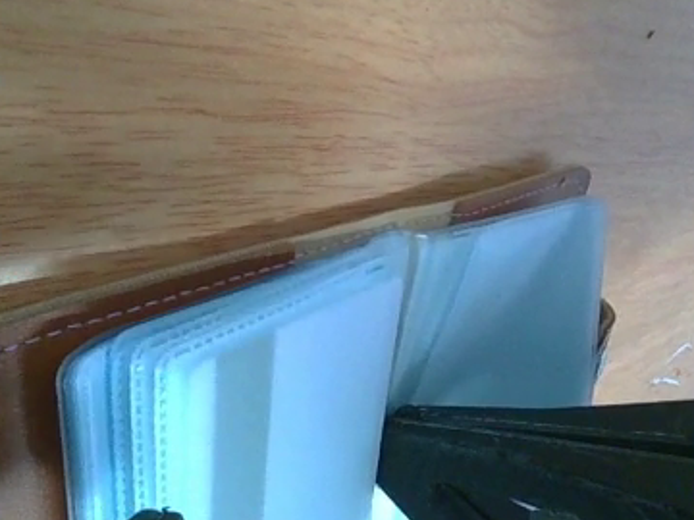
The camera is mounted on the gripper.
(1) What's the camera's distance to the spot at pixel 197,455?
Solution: 11.3 cm
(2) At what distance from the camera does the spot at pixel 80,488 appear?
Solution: 10.3 cm
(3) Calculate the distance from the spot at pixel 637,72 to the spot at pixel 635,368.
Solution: 13.8 cm
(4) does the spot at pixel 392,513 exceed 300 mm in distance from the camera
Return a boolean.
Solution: false
